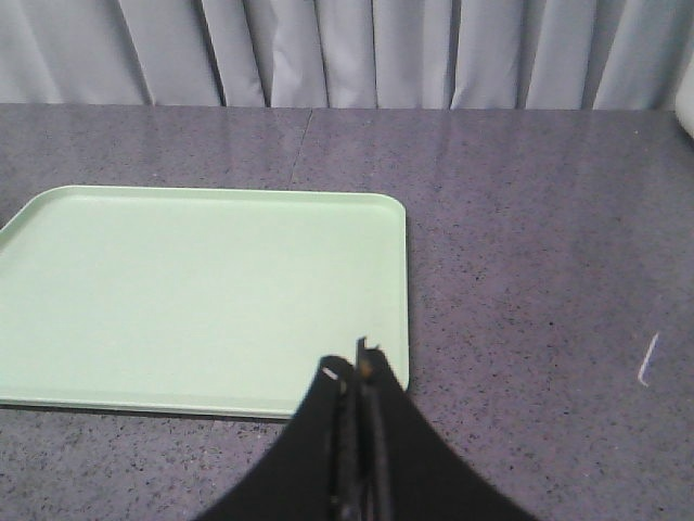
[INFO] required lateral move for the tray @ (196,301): Left.
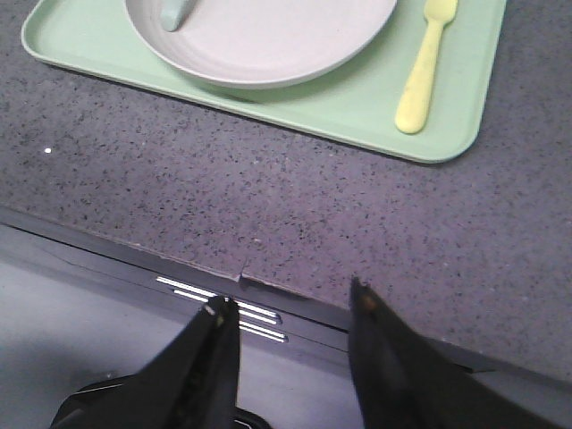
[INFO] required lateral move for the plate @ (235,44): Left.
